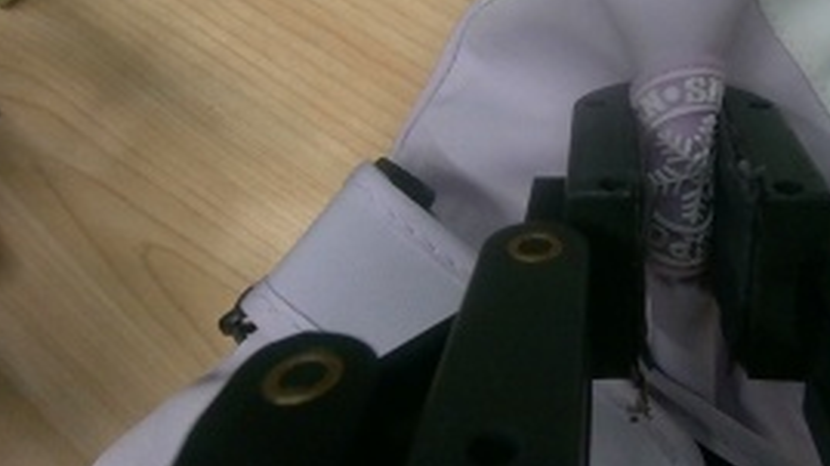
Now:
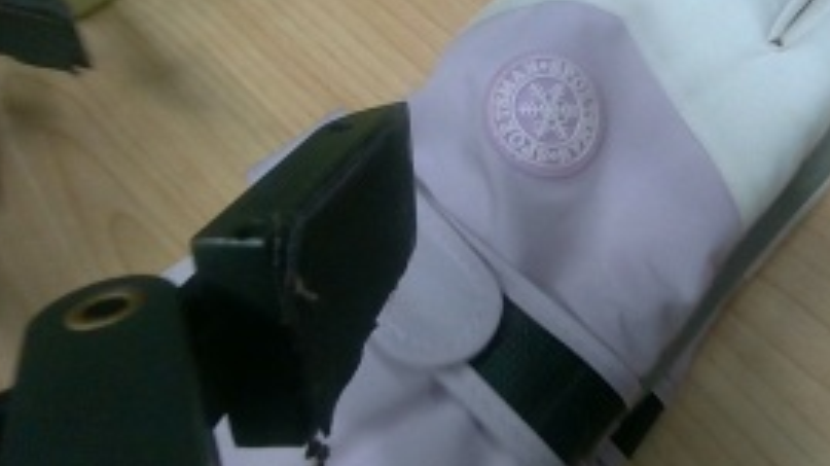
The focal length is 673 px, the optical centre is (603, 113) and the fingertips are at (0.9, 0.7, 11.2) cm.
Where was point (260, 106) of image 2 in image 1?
[274, 80]
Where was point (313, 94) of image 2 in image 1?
[330, 51]
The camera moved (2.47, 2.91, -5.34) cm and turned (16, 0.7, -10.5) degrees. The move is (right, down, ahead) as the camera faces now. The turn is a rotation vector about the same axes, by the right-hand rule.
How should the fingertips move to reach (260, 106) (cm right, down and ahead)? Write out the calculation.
Same point in image 1: (274, 80)
Lens distortion: small
With the camera's turn undone = (274, 80) rotated by (-16, -0.7, 10.5) degrees = (254, 208)
Disparity in y = 208 - 106 = 102 px
Pixels from centre = 208 - 113 = 95 px
Depth = (focal length * move down - pixels from centre * move ahead) / disparity = (673 * 2.91 - 95 * (-5.34)) / 102 = (1958.43 - (-507.3)) / 102 = 2465.73 / 102 = 24.2 cm
Right of the camera = (x - centre x) * depth / focal length = (260 - 603) * 24.2 / 673 = -12.3 cm
Down from the camera = (y - centre y) * depth / focal length = (106 - 113) * 24.2 / 673 = -0.3 cm
From the fingertips = (right, down, depth) - fingertips = (-12.3, -0.3, 24.2) - (0.9, 0.7, 11.2) = (-13.2, -1.0, 13.0) cm
If I closed now, would that point be between the fingertips? no
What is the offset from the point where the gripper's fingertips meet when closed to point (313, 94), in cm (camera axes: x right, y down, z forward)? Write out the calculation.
Same point in image 1: (330, 51)
Lens distortion: small
With the camera's turn undone = (330, 51) rotated by (-16, -0.7, 10.5) degrees = (318, 189)
Disparity in y = 189 - 94 = 95 px
Pixels from centre = 189 - 113 = 76 px
Depth = (focal length * move down - pixels from centre * move ahead) / disparity = (673 * 2.91 - 76 * (-5.34)) / 95 = (1958.43 - (-405.84)) / 95 = 2364.27 / 95 = 24.9 cm
Right of the camera = (x - centre x) * depth / focal length = (313 - 603) * 24.9 / 673 = -10.7 cm
Down from the camera = (y - centre y) * depth / focal length = (94 - 113) * 24.9 / 673 = -0.7 cm
From the fingertips = (right, down, depth) - fingertips = (-10.7, -0.7, 24.9) - (0.9, 0.7, 11.2) = (-11.6, -1.4, 13.7) cm
If I closed now, would that point be between the fingertips? no
